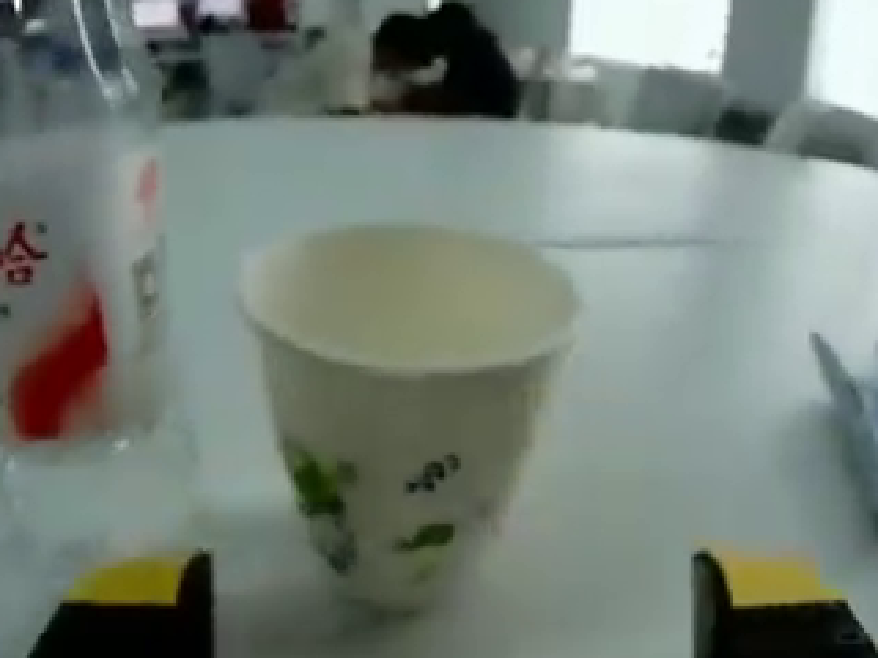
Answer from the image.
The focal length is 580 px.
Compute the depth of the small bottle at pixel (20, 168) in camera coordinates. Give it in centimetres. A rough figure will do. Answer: 7 centimetres or so.
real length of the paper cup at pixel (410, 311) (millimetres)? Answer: About 80 millimetres, I think.
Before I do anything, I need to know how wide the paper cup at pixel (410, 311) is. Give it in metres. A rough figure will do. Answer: 0.05 metres wide.
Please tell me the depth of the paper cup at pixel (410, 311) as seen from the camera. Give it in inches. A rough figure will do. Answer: I'd estimate 5 inches.
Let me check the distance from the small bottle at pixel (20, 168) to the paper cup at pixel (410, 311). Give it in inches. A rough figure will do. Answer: About 4 inches apart.
